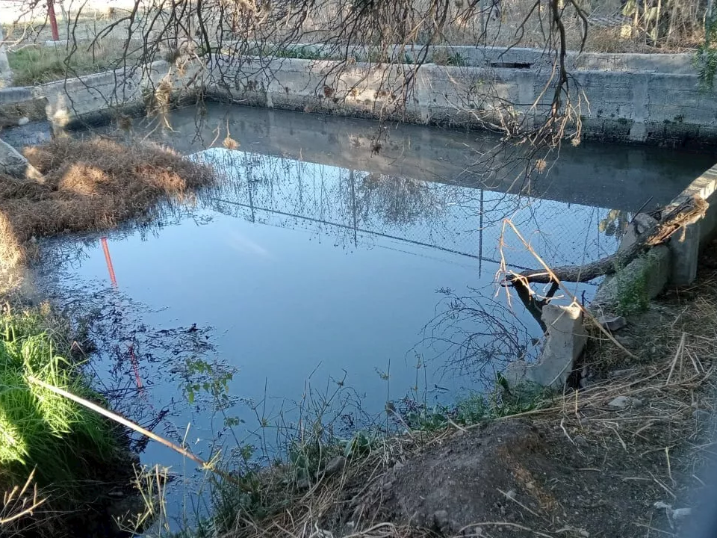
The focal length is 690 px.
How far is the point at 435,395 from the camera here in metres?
5.74

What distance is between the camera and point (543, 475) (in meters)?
3.01

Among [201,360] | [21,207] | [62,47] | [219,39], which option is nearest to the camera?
[219,39]

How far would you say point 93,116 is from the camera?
16231mm

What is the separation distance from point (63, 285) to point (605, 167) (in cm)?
856

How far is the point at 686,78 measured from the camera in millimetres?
11413

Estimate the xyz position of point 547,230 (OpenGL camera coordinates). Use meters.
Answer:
(2.46, 0.50, -9.01)

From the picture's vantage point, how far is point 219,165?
12672 mm

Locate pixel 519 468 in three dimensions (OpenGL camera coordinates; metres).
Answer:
(0.69, -0.86, -2.99)

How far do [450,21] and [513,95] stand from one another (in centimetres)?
933

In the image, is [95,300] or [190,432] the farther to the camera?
[95,300]

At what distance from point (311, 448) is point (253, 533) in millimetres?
609

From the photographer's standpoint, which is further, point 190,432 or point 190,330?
point 190,330

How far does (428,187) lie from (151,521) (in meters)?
7.72

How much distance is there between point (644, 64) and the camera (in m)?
12.2

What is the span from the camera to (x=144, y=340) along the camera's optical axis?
6.79 m

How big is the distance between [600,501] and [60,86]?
14747 mm

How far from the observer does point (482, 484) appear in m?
2.87

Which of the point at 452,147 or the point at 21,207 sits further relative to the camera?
the point at 452,147

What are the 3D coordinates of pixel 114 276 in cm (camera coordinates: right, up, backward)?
(-290, -9, -830)

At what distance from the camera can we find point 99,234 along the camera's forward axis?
31.5 ft

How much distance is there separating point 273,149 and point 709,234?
9.46 m

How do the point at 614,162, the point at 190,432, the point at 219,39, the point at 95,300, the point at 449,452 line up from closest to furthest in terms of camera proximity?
the point at 449,452 → the point at 219,39 → the point at 190,432 → the point at 95,300 → the point at 614,162
